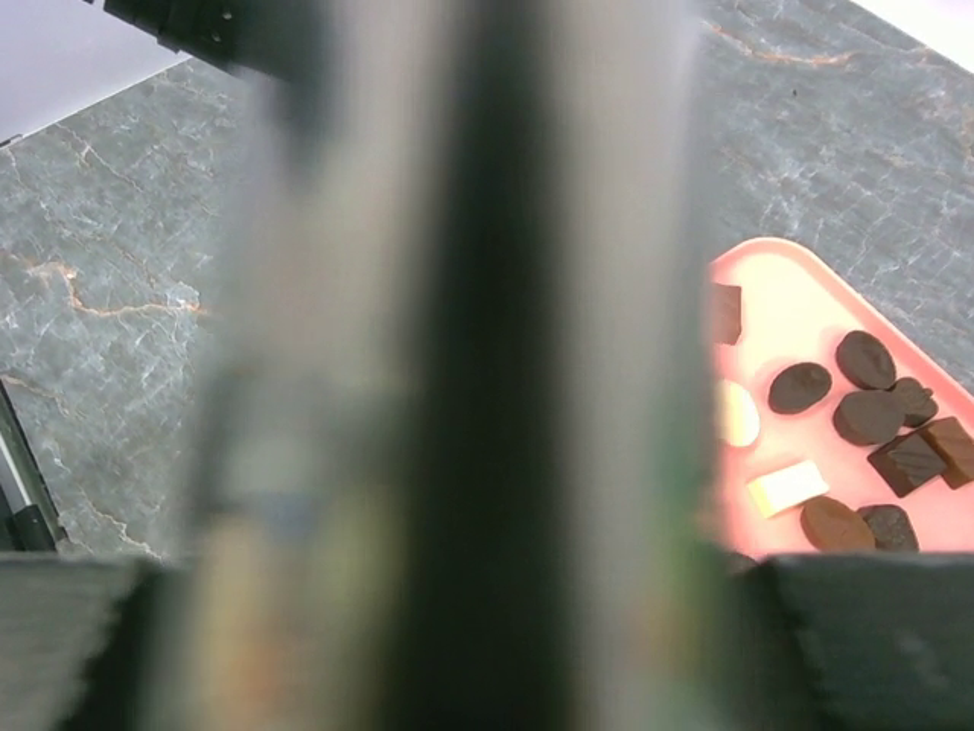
(1) Suppose something hits the cream-white oval chocolate at [735, 404] on the side opposite the dark square chocolate at [907, 463]. Does the cream-white oval chocolate at [735, 404] move left or right in the image?
Solution: Right.
(2) Suppose a fan blew on the cream-white oval chocolate at [735, 404] from the side that faces the centre of the picture. Which way would it get pushed, left or right?
Solution: Right.
(3) Swinging the camera to the right, is the pink tray at [799, 308] lost from view earlier or later than the middle of the current shot?
Solution: Later.
